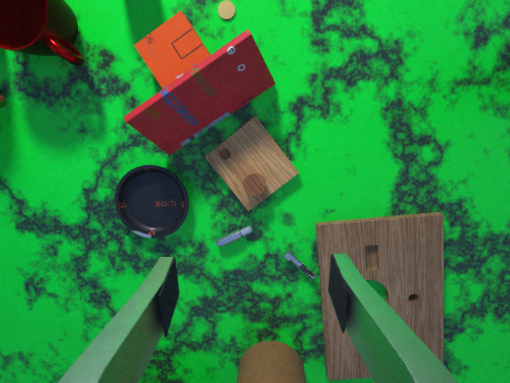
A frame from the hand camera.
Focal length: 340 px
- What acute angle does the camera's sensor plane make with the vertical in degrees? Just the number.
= 79
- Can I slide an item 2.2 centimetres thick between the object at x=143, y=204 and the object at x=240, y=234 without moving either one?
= yes
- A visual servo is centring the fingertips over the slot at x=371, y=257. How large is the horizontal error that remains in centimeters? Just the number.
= 14.9
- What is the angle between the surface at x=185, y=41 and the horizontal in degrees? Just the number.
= 0
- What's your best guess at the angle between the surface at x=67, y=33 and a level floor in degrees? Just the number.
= 82
